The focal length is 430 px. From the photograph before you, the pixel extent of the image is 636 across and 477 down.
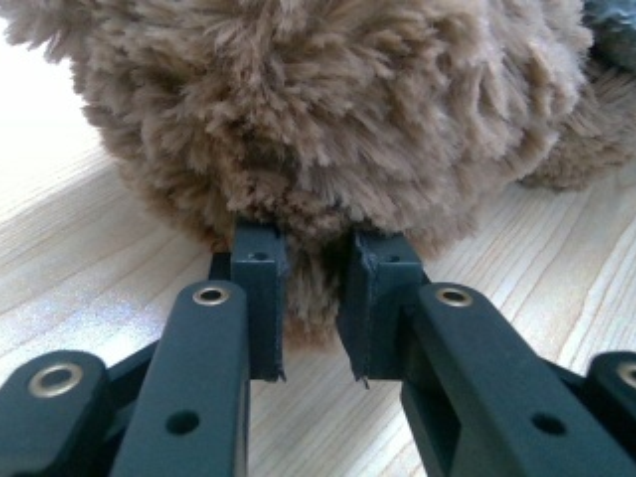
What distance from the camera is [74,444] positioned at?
0.157 feet

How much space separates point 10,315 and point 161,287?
0.045 meters

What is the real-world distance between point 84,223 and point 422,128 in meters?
0.119

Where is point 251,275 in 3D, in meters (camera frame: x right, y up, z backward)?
(-0.013, -0.007, -0.080)

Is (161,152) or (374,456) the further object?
(374,456)

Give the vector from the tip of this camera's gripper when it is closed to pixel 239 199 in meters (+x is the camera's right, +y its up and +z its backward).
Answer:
(-0.017, 0.010, 0.022)

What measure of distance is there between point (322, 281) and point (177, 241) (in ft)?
0.231

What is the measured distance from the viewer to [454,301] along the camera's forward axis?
0.253ft

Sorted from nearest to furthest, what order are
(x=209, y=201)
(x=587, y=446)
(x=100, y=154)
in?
(x=587, y=446)
(x=209, y=201)
(x=100, y=154)

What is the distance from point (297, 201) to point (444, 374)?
0.143 feet

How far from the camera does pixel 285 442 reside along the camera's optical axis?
12.4 cm

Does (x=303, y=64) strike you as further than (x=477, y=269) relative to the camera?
No

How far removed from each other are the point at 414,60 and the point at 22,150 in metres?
0.149

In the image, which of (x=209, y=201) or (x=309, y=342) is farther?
(x=309, y=342)

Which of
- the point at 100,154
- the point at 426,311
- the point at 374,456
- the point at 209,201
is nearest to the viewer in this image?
the point at 426,311

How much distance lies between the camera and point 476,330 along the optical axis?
0.224ft

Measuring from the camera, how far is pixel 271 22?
0.078 meters

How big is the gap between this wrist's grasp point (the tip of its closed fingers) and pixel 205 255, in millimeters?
54

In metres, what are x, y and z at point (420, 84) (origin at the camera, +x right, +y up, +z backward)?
(0.019, 0.029, -0.083)

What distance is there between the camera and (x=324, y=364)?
5.42 inches

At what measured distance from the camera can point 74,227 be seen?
14.3 cm

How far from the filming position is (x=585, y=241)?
19.6 centimetres

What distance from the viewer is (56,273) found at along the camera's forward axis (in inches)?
5.24

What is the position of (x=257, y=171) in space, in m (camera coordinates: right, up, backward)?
(-0.013, 0.014, -0.089)

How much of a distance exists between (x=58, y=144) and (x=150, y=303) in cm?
7.8

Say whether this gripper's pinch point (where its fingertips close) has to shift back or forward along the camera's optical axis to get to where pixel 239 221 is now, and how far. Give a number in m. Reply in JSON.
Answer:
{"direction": "back", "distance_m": 0.018}

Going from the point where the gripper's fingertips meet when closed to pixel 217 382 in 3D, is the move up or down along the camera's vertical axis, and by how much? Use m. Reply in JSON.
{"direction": "down", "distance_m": 0.017}
